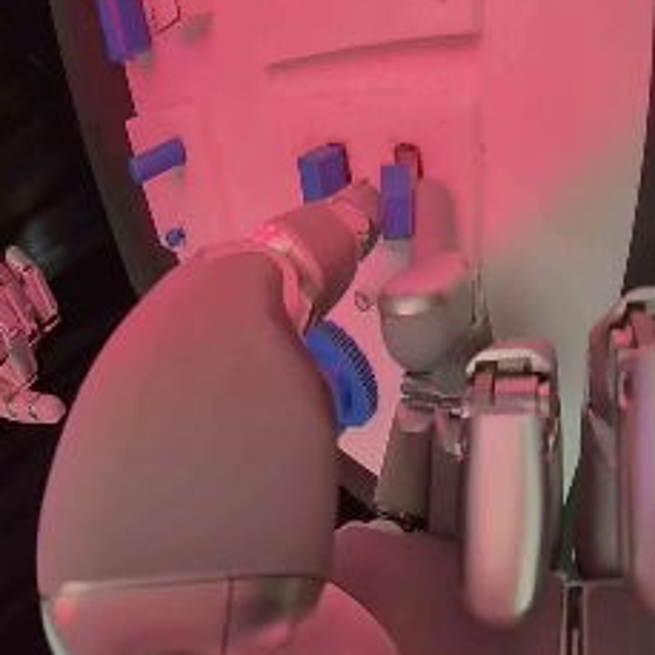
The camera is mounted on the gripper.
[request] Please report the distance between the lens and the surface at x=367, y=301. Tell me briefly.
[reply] Estimated at 196mm.
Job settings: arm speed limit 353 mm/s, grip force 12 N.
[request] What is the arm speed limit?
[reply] 353 mm/s
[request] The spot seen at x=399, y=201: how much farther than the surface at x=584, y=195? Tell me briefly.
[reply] 28mm behind.
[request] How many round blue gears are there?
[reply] There is one round blue gear.
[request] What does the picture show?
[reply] A grey robotic hand reaches toward blue pieces on a pale board lit in pink, with another robotic hand at the left edge.
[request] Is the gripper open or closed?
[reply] The hand is partly closed, with its thumb and a finger brought near each other around a blue block.
